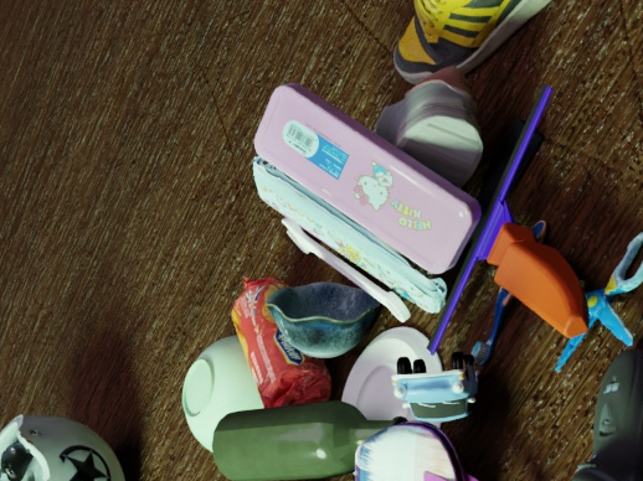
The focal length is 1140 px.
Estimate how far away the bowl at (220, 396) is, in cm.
126.6
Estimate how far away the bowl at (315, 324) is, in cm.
112.4
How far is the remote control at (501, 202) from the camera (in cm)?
100.5
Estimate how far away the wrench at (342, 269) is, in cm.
114.0
